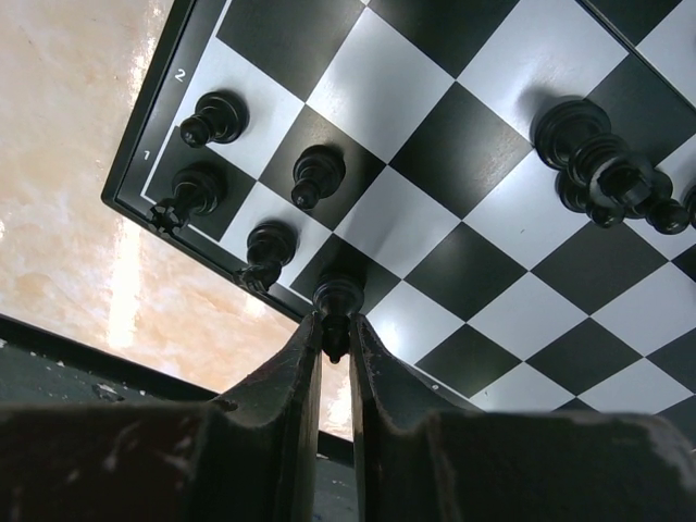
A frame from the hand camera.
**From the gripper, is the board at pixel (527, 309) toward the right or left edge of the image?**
right

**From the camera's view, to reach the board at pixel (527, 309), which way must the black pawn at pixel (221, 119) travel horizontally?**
right

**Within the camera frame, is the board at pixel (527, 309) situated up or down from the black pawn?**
down

